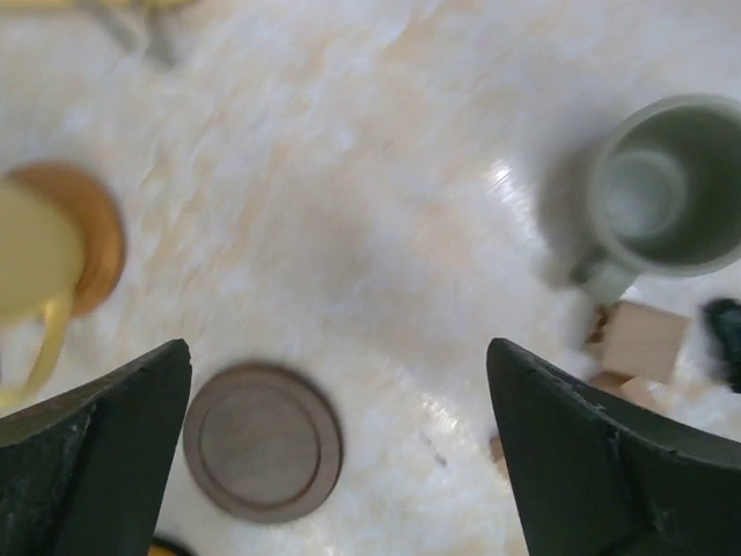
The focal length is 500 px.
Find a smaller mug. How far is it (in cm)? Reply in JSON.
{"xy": [681, 197], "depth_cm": 22.1}
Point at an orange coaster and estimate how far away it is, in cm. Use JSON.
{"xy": [60, 180], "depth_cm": 27.2}
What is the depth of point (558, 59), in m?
0.23
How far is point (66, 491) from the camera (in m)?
0.08
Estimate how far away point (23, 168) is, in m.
0.28
